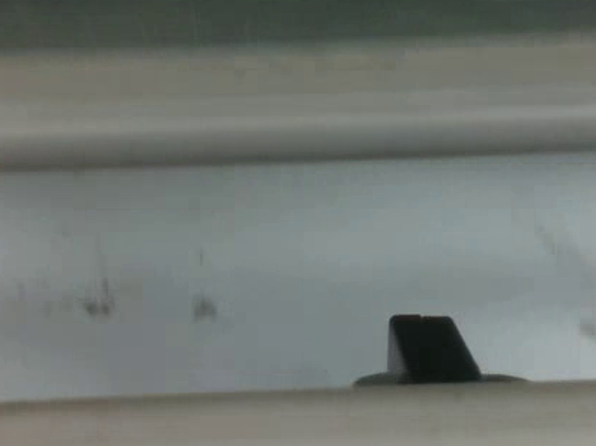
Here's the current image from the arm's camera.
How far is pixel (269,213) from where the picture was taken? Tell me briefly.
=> The depth of pixel (269,213) is 30.0 cm.
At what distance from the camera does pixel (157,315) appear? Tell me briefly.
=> Looking through the camera, pixel (157,315) is about 28.4 cm away.
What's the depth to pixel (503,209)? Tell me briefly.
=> The camera is separated from pixel (503,209) by 30.1 cm.
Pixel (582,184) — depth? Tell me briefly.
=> From the lens, pixel (582,184) is about 30.5 cm away.
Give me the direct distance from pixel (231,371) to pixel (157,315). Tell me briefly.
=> The distance of pixel (231,371) from pixel (157,315) is about 3.1 cm.
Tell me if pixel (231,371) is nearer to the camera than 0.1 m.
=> no
